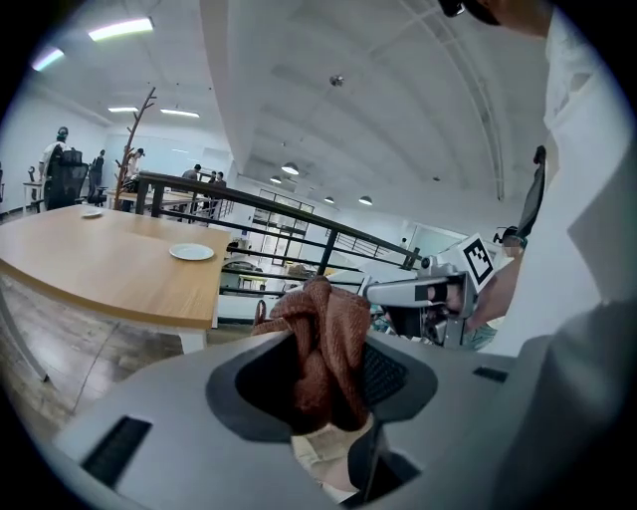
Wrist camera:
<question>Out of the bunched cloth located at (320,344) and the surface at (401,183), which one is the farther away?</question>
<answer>surface at (401,183)</answer>
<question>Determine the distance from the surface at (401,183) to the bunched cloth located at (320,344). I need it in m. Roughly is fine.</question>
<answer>6.0</answer>
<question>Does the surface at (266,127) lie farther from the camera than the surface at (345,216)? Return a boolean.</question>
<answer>False</answer>
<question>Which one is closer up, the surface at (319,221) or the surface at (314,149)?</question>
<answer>surface at (319,221)</answer>
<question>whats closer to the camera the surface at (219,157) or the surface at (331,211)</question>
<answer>surface at (219,157)</answer>
